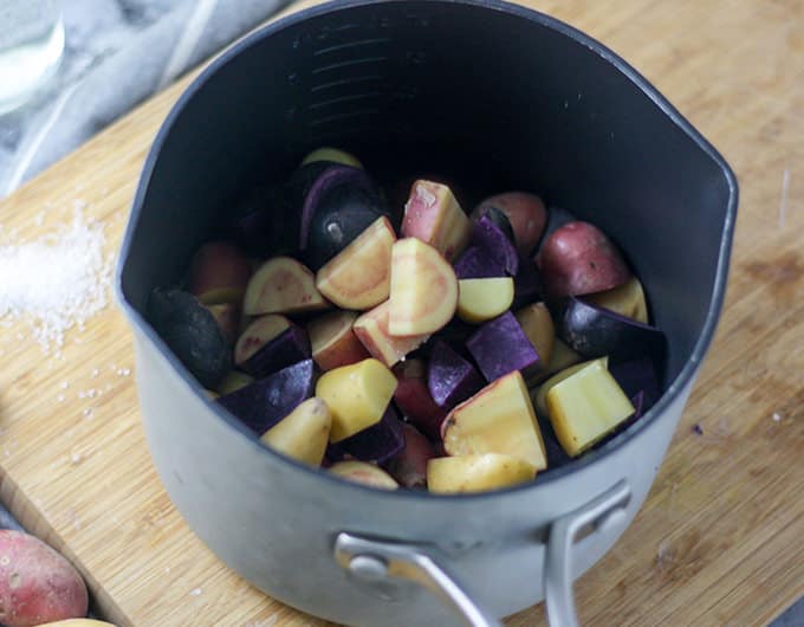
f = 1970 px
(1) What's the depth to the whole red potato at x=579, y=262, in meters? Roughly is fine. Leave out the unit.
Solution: 0.74
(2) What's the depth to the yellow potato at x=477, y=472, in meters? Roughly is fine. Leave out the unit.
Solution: 0.65
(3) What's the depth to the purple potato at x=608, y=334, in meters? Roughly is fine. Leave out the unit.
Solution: 0.71
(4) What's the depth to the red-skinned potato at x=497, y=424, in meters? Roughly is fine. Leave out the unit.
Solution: 0.67
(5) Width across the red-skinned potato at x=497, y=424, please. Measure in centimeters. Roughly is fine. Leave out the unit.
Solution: 3
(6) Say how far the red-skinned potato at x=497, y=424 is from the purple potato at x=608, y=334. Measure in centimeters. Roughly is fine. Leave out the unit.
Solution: 7
